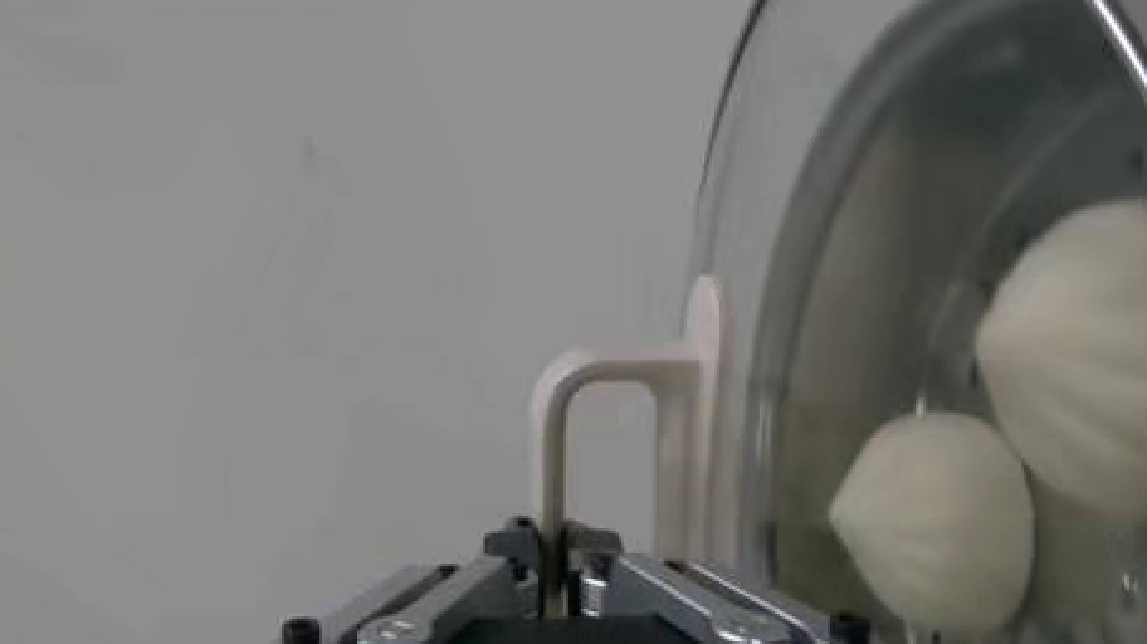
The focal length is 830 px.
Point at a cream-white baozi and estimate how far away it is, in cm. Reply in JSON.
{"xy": [931, 514], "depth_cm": 27.1}
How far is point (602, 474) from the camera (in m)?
0.533
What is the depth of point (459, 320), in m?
0.525
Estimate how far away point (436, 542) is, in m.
0.535
